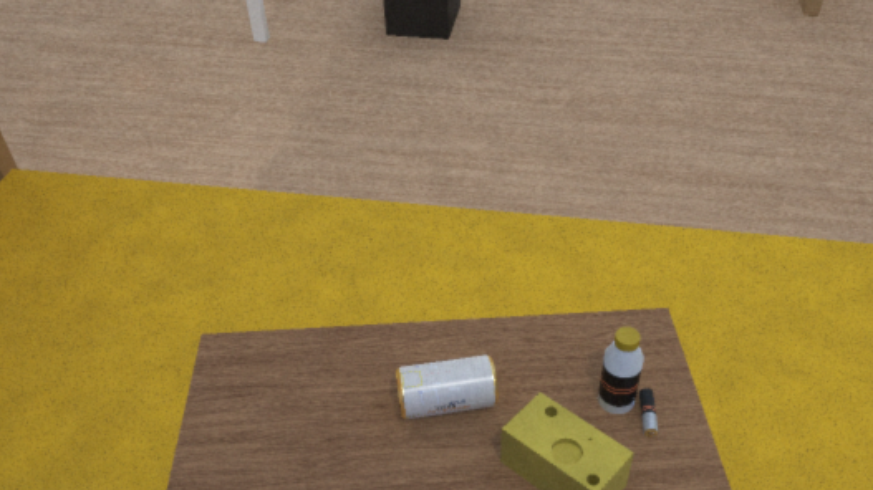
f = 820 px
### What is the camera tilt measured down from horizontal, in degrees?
40

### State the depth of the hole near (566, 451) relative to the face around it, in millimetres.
9

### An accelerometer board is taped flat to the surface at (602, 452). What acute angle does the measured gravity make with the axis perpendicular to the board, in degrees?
0

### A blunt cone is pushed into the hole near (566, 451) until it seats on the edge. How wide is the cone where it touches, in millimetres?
36

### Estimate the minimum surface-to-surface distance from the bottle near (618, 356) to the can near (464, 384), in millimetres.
133

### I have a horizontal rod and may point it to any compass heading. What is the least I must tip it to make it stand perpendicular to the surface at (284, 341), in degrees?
90

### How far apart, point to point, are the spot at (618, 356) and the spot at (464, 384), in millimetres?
192

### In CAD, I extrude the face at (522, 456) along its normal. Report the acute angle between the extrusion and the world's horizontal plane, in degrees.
0

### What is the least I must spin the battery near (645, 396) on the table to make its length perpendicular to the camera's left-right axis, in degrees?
7

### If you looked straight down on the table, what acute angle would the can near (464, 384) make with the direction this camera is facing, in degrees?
83

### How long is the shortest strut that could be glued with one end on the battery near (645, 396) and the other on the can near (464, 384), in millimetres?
184

